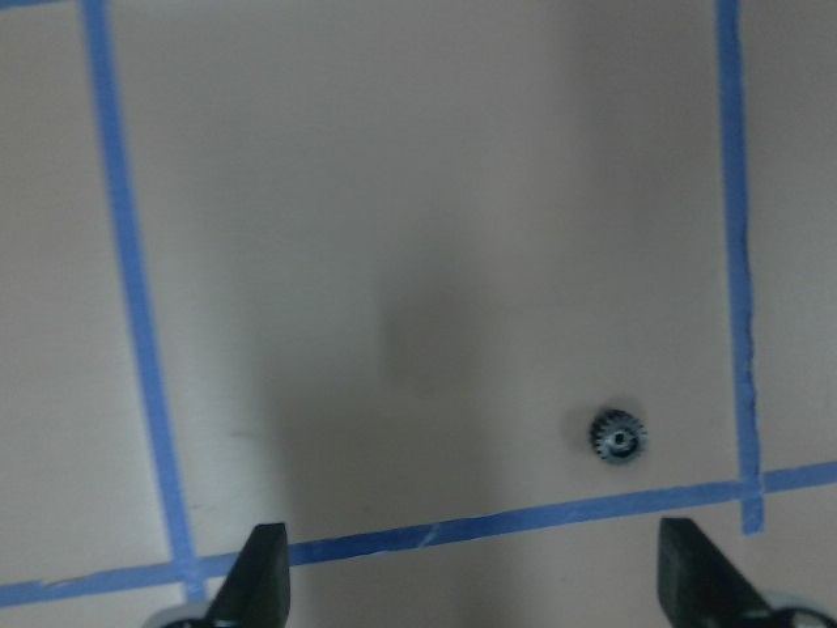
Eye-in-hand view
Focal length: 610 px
The distance from the camera to the small dark bearing gear is twenty-five centimetres.
The TCP must translate sideways to align with the small dark bearing gear, by seven centimetres right.
